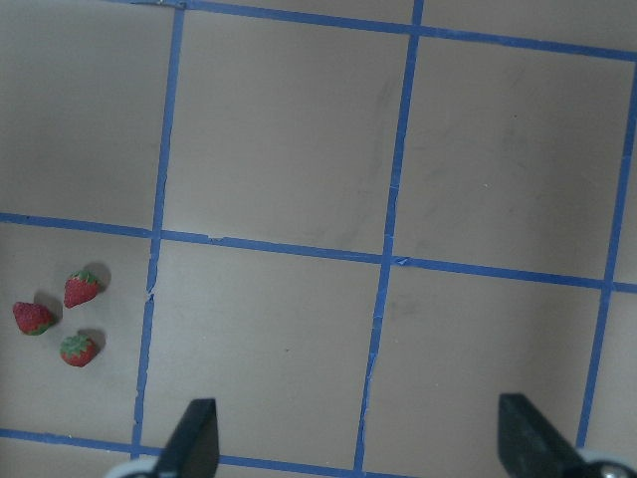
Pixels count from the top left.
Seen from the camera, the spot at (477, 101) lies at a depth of 18.7 inches.
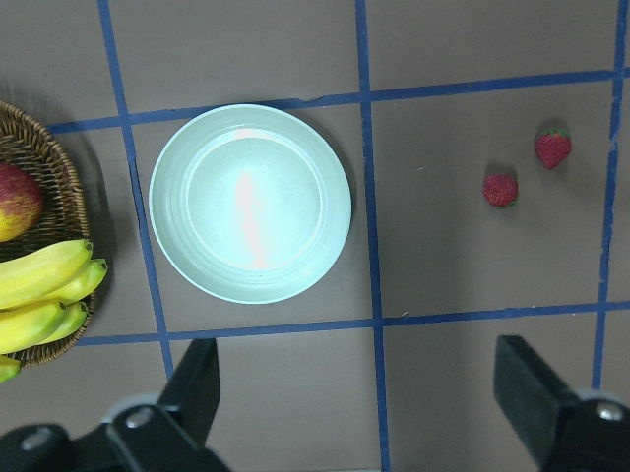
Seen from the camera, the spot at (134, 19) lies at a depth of 17.0 inches.
